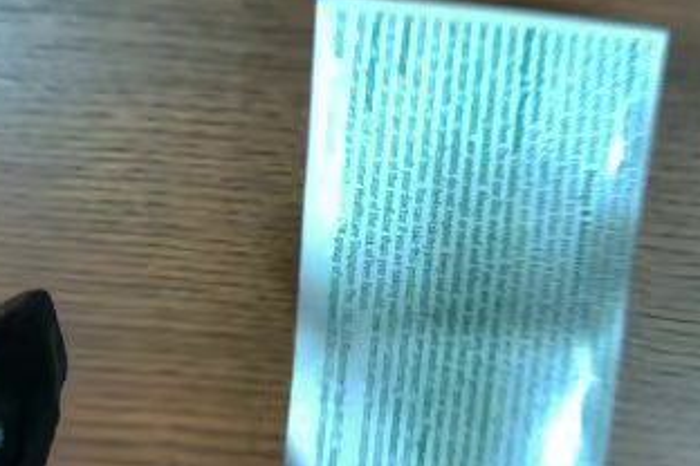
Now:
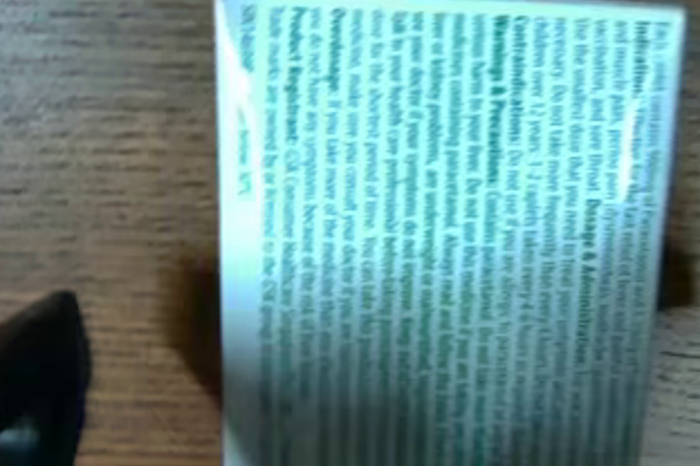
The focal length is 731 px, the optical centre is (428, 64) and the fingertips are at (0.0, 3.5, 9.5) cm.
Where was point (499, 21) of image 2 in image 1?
[528, 32]
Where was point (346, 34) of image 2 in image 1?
[414, 35]
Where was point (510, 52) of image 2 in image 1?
[535, 56]
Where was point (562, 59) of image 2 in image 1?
[573, 63]
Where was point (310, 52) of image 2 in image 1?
[386, 47]
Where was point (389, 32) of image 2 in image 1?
[445, 35]
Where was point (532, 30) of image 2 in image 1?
[552, 40]
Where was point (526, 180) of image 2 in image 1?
[541, 152]
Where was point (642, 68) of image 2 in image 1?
[633, 73]
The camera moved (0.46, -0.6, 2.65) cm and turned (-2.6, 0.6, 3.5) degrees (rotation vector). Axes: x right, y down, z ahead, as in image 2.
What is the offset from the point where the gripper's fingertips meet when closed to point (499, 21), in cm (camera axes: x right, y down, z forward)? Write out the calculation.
In image 1: (528, 32)
Lens distortion: small
Without the rotation = (528, 32) rotated by (2.6, -0.6, -3.5) degrees = (517, -7)
Parallax in y = -7 - 21 = -28 px
Pixels from centre = -7 - 64 = -71 px
Depth = (focal length * move down - pixels from centre * move ahead) / parallax = (731 * (-0.6) - (-71) * 2.65) / (-28) = (-438.6 - (-188.15)) / (-28) = -250.45 / (-28) = 8.9 cm
Right of the camera = (x - centre x) * depth / focal length = (499 - 428) * 8.9 / 731 = 0.9 cm
Down from the camera = (y - centre y) * depth / focal length = (21 - 64) * 8.9 / 731 = -0.5 cm
From the fingertips = (right, down, depth) - fingertips = (0.9, -0.5, 8.9) - (0.0, 3.5, 9.5) = (0.9, -4.0, -0.6) cm
Between the fingers? no
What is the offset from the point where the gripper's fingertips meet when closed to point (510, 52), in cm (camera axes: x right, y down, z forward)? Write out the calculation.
In image 1: (535, 56)
Lens distortion: small
Without the rotation = (535, 56) rotated by (2.6, -0.6, -3.5) degrees = (526, 17)
Parallax in y = 17 - 52 = -35 px
Pixels from centre = 17 - 64 = -47 px
Depth = (focal length * move down - pixels from centre * move ahead) / parallax = (731 * (-0.6) - (-47) * 2.65) / (-35) = (-438.6 - (-124.55)) / (-35) = -314.05 / (-35) = 9.0 cm
Right of the camera = (x - centre x) * depth / focal length = (510 - 428) * 9.0 / 731 = 1.0 cm
Down from the camera = (y - centre y) * depth / focal length = (52 - 64) * 9.0 / 731 = -0.1 cm
From the fingertips = (right, down, depth) - fingertips = (1.0, -0.1, 9.0) - (0.0, 3.5, 9.5) = (1.0, -3.6, -0.5) cm
Between the fingers? no
